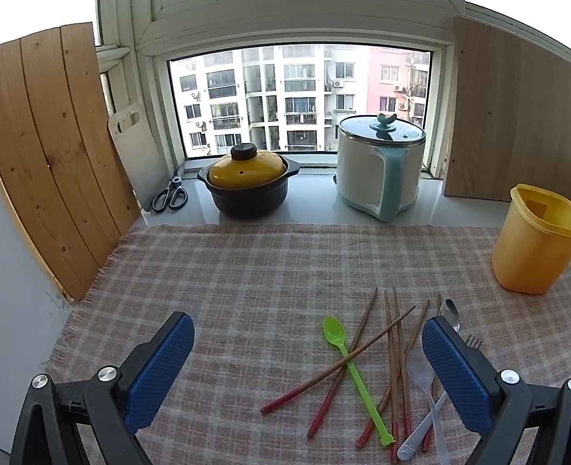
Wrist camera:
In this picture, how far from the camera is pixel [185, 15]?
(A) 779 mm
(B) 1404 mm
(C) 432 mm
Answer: C
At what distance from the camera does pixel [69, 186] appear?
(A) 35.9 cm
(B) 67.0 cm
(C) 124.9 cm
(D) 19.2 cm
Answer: A
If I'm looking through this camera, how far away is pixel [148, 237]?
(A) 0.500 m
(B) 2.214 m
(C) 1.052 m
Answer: A
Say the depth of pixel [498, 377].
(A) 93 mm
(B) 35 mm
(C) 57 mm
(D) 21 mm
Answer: C
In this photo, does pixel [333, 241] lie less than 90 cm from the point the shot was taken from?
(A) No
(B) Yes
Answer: B
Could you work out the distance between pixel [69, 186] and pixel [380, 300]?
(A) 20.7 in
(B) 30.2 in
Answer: A
